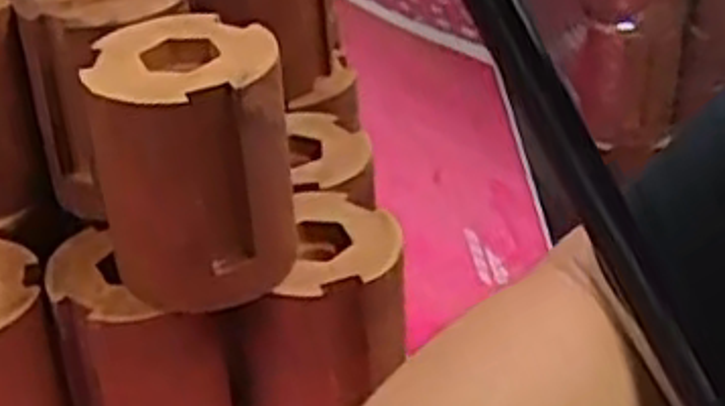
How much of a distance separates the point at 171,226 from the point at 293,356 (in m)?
0.092

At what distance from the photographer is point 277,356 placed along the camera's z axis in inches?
20.67

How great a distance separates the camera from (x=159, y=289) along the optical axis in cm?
48.2

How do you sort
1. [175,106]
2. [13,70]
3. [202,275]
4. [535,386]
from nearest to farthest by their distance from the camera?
[535,386] < [175,106] < [202,275] < [13,70]

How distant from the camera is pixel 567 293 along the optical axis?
0.350 meters

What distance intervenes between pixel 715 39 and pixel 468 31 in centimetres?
31.1

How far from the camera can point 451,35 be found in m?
1.150

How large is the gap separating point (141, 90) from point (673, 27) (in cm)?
57.4

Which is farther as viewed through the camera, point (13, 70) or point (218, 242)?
point (13, 70)

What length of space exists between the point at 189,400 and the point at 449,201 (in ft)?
1.316

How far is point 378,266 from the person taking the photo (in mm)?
504

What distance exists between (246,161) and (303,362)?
0.112 meters

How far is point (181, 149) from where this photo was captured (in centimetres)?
44.0

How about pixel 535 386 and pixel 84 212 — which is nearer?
pixel 535 386

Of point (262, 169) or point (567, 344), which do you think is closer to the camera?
point (567, 344)

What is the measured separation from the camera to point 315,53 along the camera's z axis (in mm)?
633

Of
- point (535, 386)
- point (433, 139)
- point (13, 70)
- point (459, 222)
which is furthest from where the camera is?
point (433, 139)

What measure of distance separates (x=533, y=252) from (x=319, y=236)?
40.0 cm

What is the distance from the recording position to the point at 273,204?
473 millimetres

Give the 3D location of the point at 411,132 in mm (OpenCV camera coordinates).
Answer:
(40, -57, 950)

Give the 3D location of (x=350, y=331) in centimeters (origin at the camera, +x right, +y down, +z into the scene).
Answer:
(-0.5, 5.5, 50.3)

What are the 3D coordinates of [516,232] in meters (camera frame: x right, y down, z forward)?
(0.117, 0.022, 0.888)

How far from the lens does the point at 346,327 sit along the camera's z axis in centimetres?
50.1
